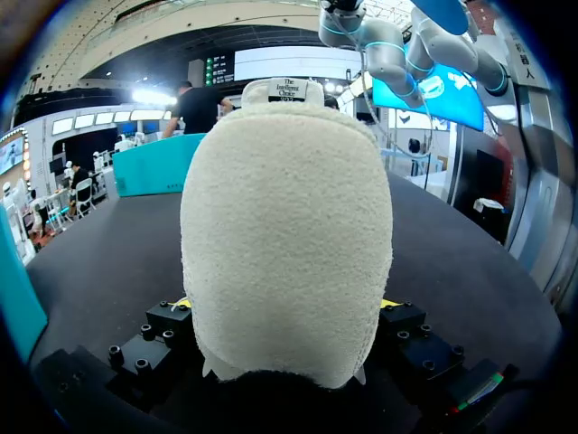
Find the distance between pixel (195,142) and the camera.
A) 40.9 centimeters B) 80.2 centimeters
A)
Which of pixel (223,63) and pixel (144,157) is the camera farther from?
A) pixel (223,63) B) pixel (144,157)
A)
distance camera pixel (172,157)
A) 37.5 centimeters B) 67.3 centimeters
A)
